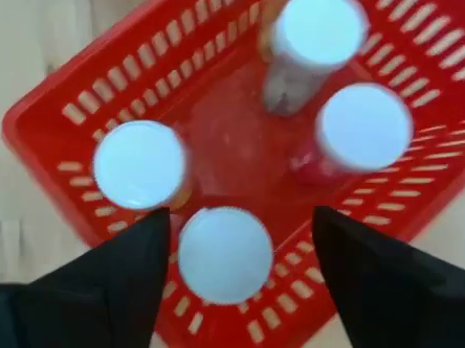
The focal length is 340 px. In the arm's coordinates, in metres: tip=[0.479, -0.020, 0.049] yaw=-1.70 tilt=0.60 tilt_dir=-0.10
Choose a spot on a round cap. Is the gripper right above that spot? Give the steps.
Round cap: pixel (226, 253)
Spot straight below the gripper: (245, 222)
Offset right in the image: about -0.007 m
Offset up in the image: about -0.009 m
Image right, in the arm's axes = (cos(yaw), sin(yaw)) = (cos(-1.70), sin(-1.70)) = (-0.129, -0.992)
Image up, in the arm's axes = (-sin(yaw), cos(yaw)) = (0.992, -0.129)
Move = offset right * image right + offset up * image up = -0.007 * (-0.129, -0.992) + (-0.009) * (0.992, -0.129) = (-0.008, 0.008) m
Target = tip + move = (0.479, -0.020) + (-0.008, 0.008) = (0.471, -0.012) m
Distance to move = sqrt((-0.008)^2 + 0.008^2) = 0.011 m
Lined up (within 0.02 m)? 0.011 < 0.02, so yes
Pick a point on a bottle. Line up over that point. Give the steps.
Bottle: pixel (319, 36)
Spot straight below the gripper: (245, 222)
Offset right in the image: about 0.023 m
Offset up in the image: about 0.056 m
Image right, in the arm's axes = (cos(yaw), sin(yaw)) = (cos(-1.70), sin(-1.70)) = (-0.129, -0.992)
Image up, in the arm's axes = (-sin(yaw), cos(yaw)) = (0.992, -0.129)
Move = offset right * image right + offset up * image up = 0.023 * (-0.129, -0.992) + 0.056 * (0.992, -0.129) = (0.053, -0.030) m
Target = tip + move = (0.479, -0.020) + (0.053, -0.030) = (0.532, -0.050) m
Distance to move = sqrt(0.053^2 + (-0.030)^2) = 0.061 m
Lined up to begin with (within 0.02 m)? 0.061 >= 0.02, so no
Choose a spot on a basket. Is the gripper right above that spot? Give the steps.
Basket: pixel (171, 70)
Spot straight below the gripper: (245, 222)
Offset right in the image: about -0.030 m
Offset up in the image: about 0.069 m
Image right, in the arm's axes = (cos(yaw), sin(yaw)) = (cos(-1.70), sin(-1.70)) = (-0.129, -0.992)
Image up, in the arm's axes = (-sin(yaw), cos(yaw)) = (0.992, -0.129)
Move = offset right * image right + offset up * image up = -0.030 * (-0.129, -0.992) + 0.069 * (0.992, -0.129) = (0.072, 0.021) m
Target = tip + move = (0.479, -0.020) + (0.072, 0.021) = (0.551, 0.001) m
Distance to move = sqrt(0.072^2 + 0.021^2) = 0.075 m
Lined up (within 0.02 m)? 0.075 >= 0.02, so no
